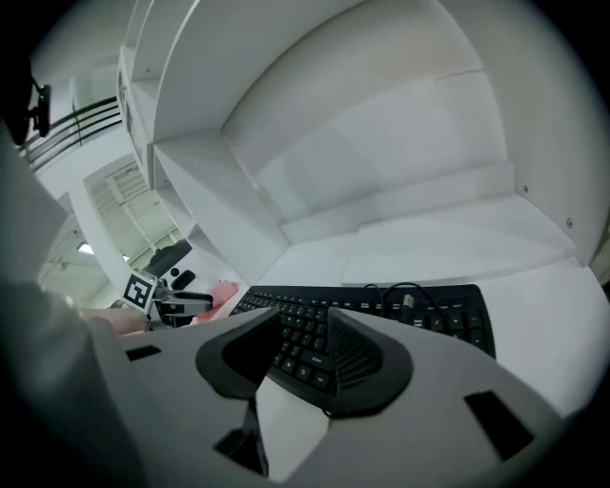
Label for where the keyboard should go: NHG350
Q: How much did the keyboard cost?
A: The photo doesn't show what the keyboard cost, so I can't tell.
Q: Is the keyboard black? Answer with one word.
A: Yes
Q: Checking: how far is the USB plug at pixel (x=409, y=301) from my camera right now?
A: Approximately 130 mm.
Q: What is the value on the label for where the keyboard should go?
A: The label's value is NHG350.
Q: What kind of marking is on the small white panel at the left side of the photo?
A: A black-and-white square marker pattern
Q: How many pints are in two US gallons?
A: 16 pints
